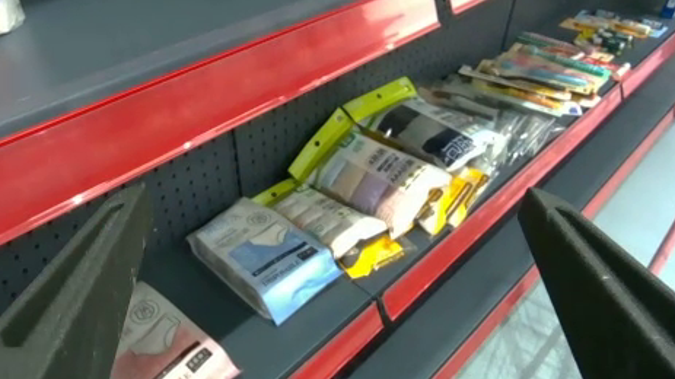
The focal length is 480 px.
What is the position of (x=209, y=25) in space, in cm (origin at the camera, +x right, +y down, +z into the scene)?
(-7.4, -9.3, 27.5)

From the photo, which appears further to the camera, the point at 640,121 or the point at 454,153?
the point at 640,121

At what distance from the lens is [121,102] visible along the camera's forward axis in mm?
226

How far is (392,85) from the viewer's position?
884 millimetres

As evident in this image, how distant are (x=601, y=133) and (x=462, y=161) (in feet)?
3.62

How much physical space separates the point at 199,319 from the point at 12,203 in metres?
0.43

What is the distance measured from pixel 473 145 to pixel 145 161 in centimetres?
59.0

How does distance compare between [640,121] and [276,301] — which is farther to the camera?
[640,121]

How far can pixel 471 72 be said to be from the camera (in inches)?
42.12

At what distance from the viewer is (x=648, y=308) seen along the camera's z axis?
9.8cm

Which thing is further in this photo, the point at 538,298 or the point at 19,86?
the point at 538,298

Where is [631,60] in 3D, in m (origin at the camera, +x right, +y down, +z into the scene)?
(0.691, -0.302, 1.209)

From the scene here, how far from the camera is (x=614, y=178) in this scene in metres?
1.49

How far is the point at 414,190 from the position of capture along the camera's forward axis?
28.02 inches

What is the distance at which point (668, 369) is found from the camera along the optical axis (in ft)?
0.27

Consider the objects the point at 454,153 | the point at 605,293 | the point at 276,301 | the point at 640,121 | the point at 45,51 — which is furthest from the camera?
the point at 640,121

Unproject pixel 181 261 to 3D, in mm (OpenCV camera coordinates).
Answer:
(-227, 105, 672)

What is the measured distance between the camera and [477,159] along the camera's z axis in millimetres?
768

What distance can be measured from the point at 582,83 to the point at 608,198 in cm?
66.8

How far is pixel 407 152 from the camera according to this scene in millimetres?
775

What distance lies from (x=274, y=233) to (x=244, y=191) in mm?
148

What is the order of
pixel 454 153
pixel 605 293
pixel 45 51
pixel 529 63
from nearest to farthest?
1. pixel 605 293
2. pixel 45 51
3. pixel 454 153
4. pixel 529 63

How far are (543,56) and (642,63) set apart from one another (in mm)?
250
